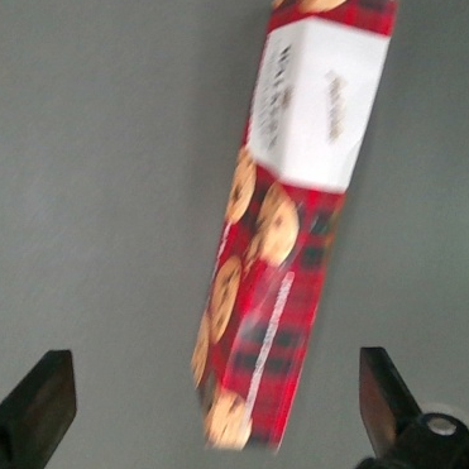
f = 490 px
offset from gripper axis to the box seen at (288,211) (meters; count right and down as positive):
(0.031, -0.031)
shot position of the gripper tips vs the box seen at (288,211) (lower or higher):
lower
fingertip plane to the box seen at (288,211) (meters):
0.074
